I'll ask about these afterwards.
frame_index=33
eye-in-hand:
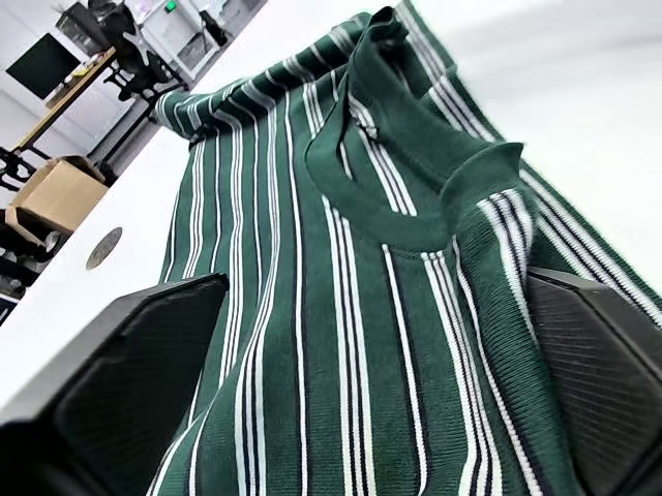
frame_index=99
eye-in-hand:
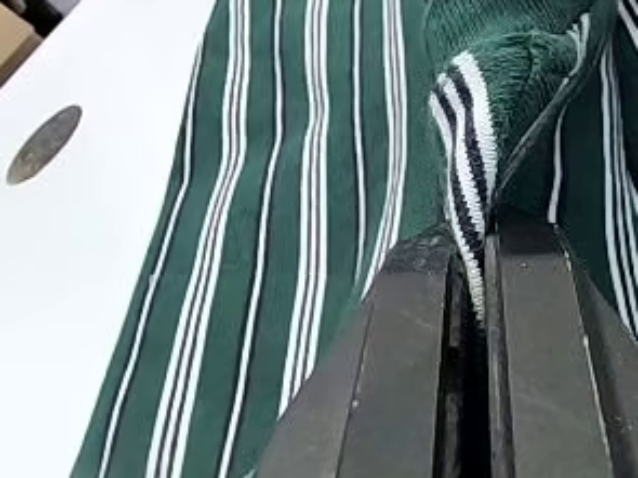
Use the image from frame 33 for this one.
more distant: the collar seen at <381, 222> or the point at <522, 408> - the collar seen at <381, 222>
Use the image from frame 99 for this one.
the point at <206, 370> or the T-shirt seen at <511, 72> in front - the T-shirt seen at <511, 72>
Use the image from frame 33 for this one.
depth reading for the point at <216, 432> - 121 mm
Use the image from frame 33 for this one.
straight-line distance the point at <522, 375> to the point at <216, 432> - 110 mm
